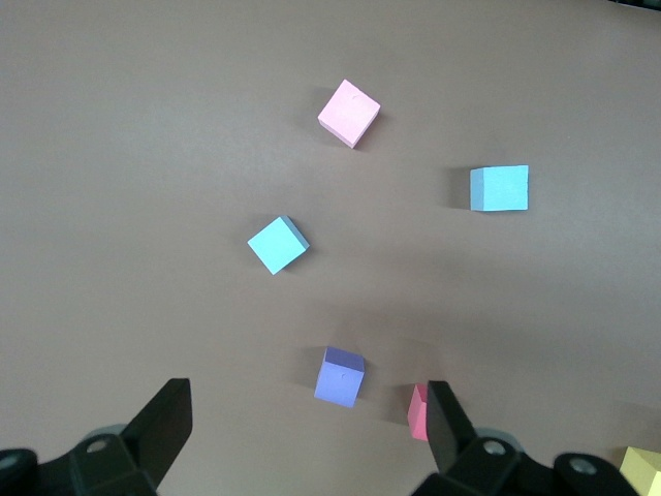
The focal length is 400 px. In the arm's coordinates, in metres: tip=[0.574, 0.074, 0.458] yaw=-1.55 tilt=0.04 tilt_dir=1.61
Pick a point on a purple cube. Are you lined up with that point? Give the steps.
Purple cube: pixel (343, 367)
Where the gripper would land: (339, 265)
Offset right in the image ~ 0.005 m
Offset up in the image ~ -0.145 m
Image right, in the arm's axes = (cos(yaw), sin(yaw)) = (cos(-1.55), sin(-1.55)) = (0.021, -1.000)
Image up, in the arm's axes = (-sin(yaw), cos(yaw)) = (1.000, 0.021)
Move = offset right * image right + offset up * image up = 0.005 * (0.021, -1.000) + (-0.145) * (1.000, 0.021) = (-0.145, -0.008) m
Goal = tip + move = (0.574, 0.074) + (-0.145, -0.008) = (0.429, 0.066) m
Length of the move = sqrt((-0.145)**2 + (-0.008)**2) = 0.145 m
Lined up (within 0.02 m)? 0.145 >= 0.02, so no
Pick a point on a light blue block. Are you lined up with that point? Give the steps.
Light blue block: pixel (279, 243)
Where the gripper would land: (339, 265)
Offset right in the image ~ -0.081 m
Offset up in the image ~ 0.041 m
Image right, in the arm's axes = (cos(yaw), sin(yaw)) = (cos(-1.55), sin(-1.55)) = (0.021, -1.000)
Image up, in the arm's axes = (-sin(yaw), cos(yaw)) = (1.000, 0.021)
Move = offset right * image right + offset up * image up = -0.081 * (0.021, -1.000) + 0.041 * (1.000, 0.021) = (0.039, 0.082) m
Goal = tip + move = (0.574, 0.074) + (0.039, 0.082) = (0.613, 0.156) m
Length of the move = sqrt(0.039**2 + 0.082**2) = 0.091 m
Lined up (within 0.02 m)? 0.091 >= 0.02, so no
